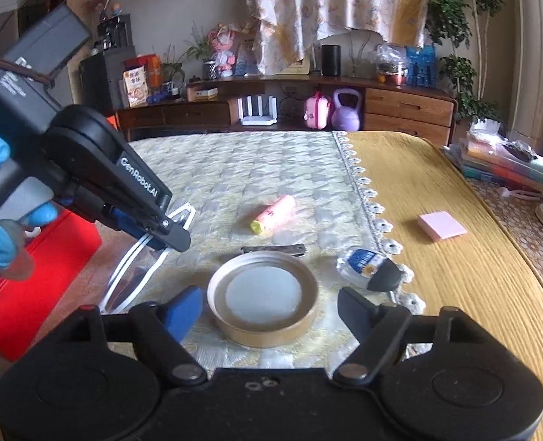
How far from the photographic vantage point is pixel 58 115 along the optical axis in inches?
3.91

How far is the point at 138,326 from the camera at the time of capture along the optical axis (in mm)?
74

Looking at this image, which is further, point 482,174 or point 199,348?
point 482,174

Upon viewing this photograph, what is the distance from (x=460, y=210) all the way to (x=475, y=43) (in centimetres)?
148.8

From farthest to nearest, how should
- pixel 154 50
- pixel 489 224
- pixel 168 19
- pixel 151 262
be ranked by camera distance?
pixel 154 50 > pixel 168 19 > pixel 489 224 > pixel 151 262

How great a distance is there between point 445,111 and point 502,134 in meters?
0.411

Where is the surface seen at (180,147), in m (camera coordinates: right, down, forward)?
(-0.174, -0.141, 0.509)

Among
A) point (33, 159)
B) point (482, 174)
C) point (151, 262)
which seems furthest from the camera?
point (482, 174)

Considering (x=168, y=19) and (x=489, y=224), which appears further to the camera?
(x=168, y=19)

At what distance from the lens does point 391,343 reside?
66mm

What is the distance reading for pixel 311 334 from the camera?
179mm

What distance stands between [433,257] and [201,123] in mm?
1846

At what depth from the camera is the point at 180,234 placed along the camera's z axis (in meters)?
0.186

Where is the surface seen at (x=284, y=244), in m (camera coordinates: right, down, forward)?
(0.012, 0.022, 0.262)

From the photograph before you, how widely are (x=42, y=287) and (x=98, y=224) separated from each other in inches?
5.34

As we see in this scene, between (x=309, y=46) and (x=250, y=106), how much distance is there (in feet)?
1.871

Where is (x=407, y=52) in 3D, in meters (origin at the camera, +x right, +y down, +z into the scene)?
(0.823, -1.020, 1.343)

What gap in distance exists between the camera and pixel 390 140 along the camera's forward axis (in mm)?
492

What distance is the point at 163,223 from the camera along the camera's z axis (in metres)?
0.164

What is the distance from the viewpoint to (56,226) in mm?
205

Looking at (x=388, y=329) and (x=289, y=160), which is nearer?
(x=388, y=329)

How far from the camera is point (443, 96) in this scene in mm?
1191

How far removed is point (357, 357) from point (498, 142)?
0.526m
